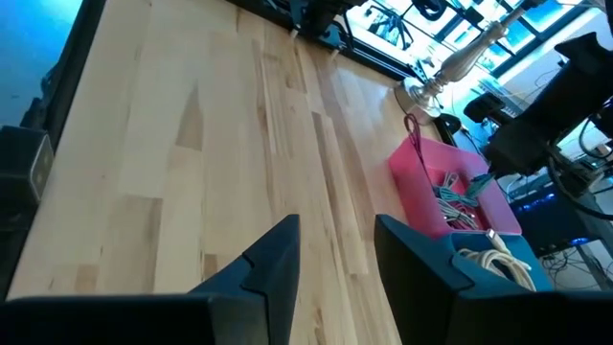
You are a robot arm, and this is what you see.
Prompt: Which of the surface at (74, 216) or the surface at (222, 182) is the shorter distance from the camera?
Response: The surface at (74, 216) is in front.

Prompt: So how far away from us is the surface at (72, 245) in this picture in metres?
Response: The depth is 0.256 m.

Prompt: Farther one, the surface at (573, 263) or the surface at (429, 292)?
Response: the surface at (573, 263)

